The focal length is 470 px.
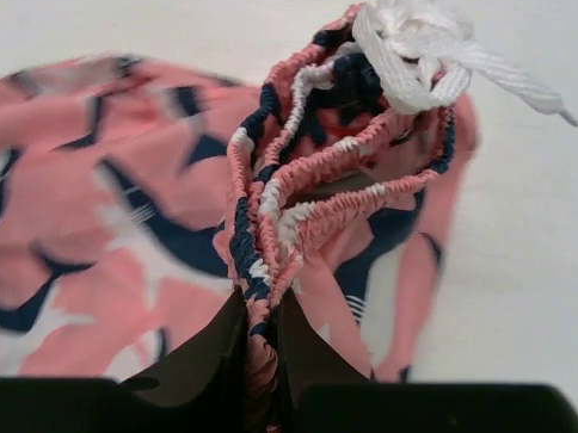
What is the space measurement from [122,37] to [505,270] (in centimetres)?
32.8

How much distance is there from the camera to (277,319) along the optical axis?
0.118m

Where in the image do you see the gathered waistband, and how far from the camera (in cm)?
[308,181], 15.3 cm

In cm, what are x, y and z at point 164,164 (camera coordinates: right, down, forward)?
(-8.6, -3.6, 32.6)

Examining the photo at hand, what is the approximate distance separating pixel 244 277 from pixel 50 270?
25.3 centimetres

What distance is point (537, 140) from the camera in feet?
1.098

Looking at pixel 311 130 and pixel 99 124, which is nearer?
pixel 311 130

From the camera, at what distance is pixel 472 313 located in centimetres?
32.6

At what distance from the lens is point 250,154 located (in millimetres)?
156

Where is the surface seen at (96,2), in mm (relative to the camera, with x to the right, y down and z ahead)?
(-146, -162, 361)

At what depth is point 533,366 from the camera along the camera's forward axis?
0.321 meters

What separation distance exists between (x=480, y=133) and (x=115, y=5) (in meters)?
0.287

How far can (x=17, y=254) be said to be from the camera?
12.72 inches

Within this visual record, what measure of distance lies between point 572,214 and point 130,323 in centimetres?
32.2

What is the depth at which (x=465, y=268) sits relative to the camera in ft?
1.080

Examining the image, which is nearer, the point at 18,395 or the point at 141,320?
the point at 18,395

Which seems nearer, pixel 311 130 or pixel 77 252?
pixel 311 130

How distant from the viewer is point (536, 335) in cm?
32.2

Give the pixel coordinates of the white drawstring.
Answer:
(416, 43)
